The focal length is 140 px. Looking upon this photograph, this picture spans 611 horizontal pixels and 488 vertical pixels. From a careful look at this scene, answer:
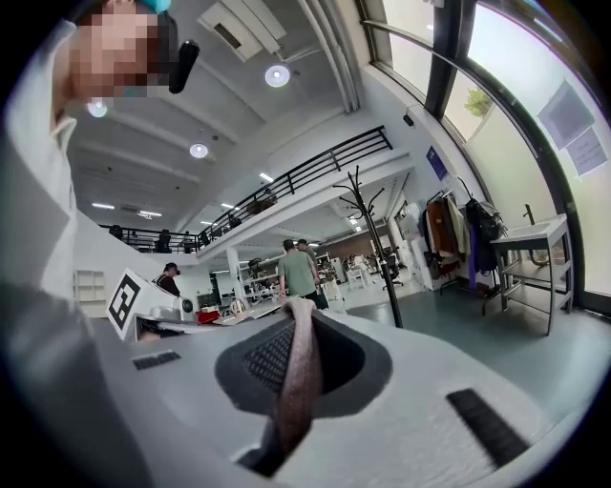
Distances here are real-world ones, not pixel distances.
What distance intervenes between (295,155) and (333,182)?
5.656 feet

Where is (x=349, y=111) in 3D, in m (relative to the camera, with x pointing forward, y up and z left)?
(3.101, 3.470, -1.144)

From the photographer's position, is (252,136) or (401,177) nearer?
(401,177)

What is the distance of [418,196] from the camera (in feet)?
8.597

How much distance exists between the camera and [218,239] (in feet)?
14.719

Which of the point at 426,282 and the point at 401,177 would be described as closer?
the point at 426,282

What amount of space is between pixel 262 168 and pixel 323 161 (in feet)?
7.386

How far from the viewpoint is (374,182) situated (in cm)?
266.1

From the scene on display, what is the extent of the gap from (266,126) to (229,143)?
4.891 ft

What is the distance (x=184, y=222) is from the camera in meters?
6.224

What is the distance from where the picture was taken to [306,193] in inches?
123.62

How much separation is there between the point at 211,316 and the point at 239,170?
463.6 centimetres

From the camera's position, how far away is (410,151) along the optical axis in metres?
2.117

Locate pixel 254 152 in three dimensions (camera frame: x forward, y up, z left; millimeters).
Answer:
(4316, 2926, 1804)

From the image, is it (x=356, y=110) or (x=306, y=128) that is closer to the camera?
(x=356, y=110)

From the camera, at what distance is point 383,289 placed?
13.899 feet

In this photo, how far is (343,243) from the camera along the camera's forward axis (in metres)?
6.580

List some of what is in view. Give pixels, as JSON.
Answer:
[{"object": "cap", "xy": [297, 372]}]
